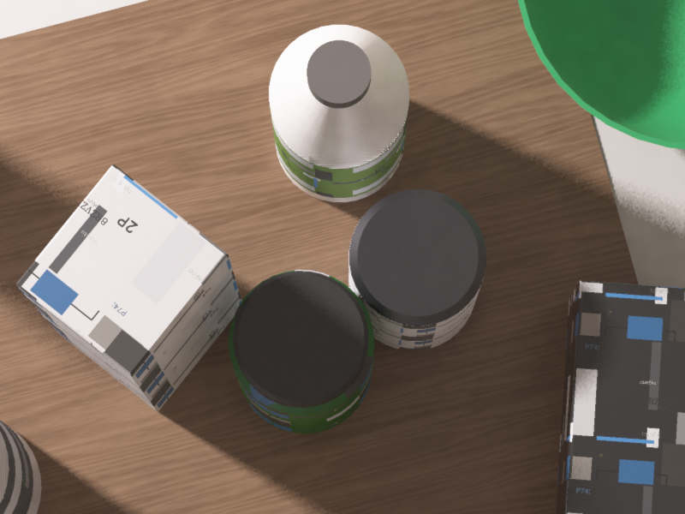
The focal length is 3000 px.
Q: Camera-to-jar at pixel x=302, y=350 range?
A: 1.41 meters
Q: Under 3 meters from the camera, the box at pixel x=134, y=287? (Y/N)
A: Y
Q: How much distance separates the camera from the bottle at pixel x=339, y=112?
A: 1.41 meters
Q: Give an estimate of the distance between the can at pixel x=417, y=267 and the jar at pixel x=302, y=350.
A: 0.07 meters
